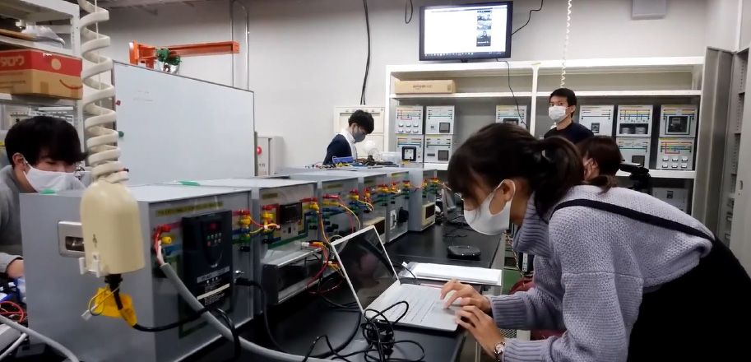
Of point <548, 174> and the laptop at pixel <387, 285>, is the latter farther from the camera? True or false?
true
How far does the white face mask at pixel <52, 180> lie from the point of view of this shot?
149.0 centimetres
Is distance camera to point <261, 224> smaller than 60 centimetres? True or false?
false
Distance from camera to point <540, 229>: does it exceed 68 centimetres? True or false?
true
Please report the distance between the lens and point <507, 147>.
97.8 centimetres
